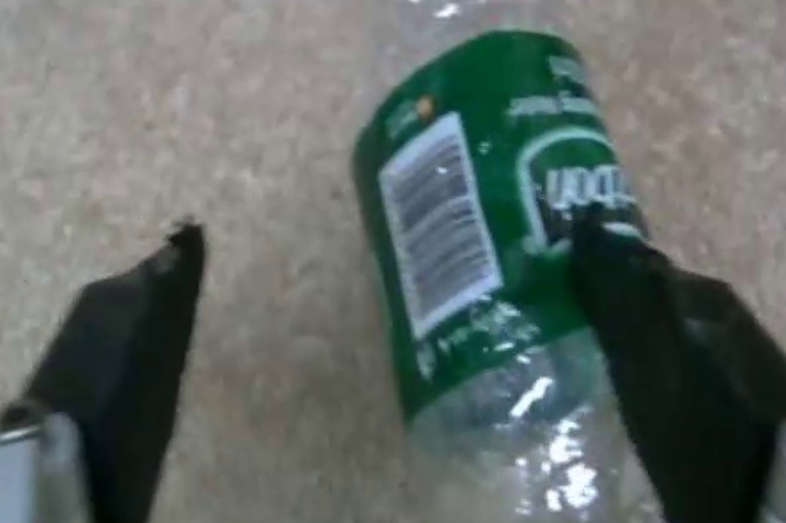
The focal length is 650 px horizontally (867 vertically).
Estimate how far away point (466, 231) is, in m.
0.11
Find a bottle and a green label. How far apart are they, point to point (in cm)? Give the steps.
Bottle: at (442, 231), depth ≈ 11.3 cm
Green label: at (482, 155), depth ≈ 11.2 cm
Difference in the image plane ≈ 1.2 cm
Depth difference = 11.3 − 11.2 = 0.1 cm
Total distance = √(difference in the image plane² + depth difference²) = √(1.2² + 0.1²) = 1.2 cm
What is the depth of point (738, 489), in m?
0.08
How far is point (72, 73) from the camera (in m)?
0.19
